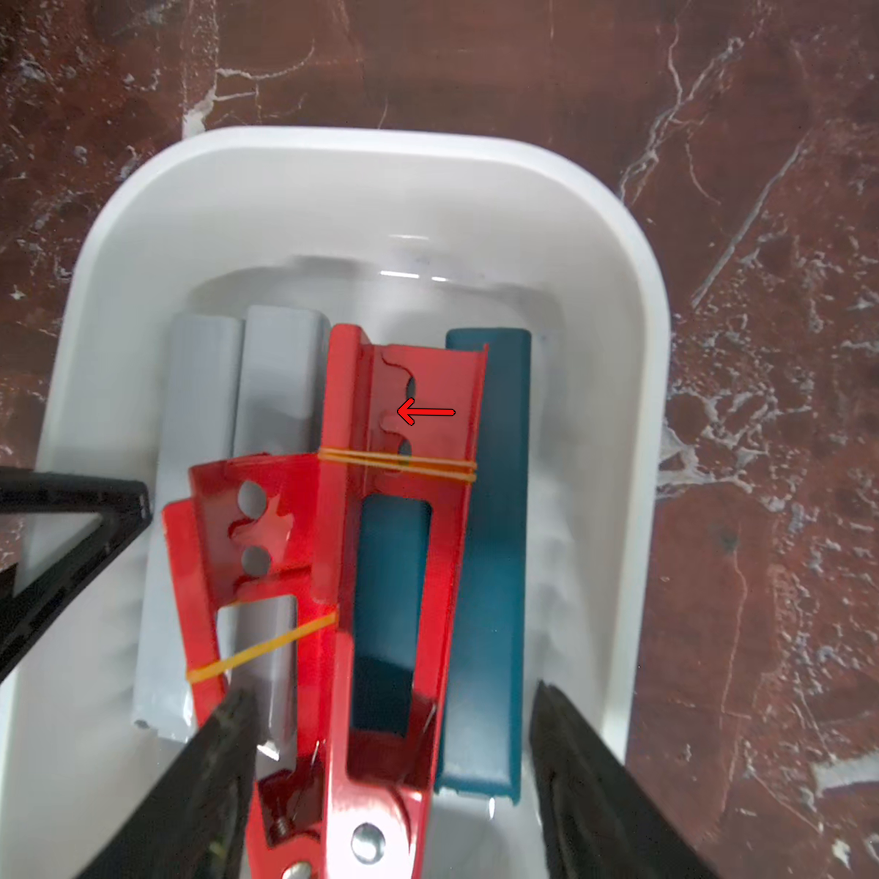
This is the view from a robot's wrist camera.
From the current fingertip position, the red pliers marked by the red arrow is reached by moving 0.1 centimeters right, 3.0 centimeters up and 6.8 centimeters forward.
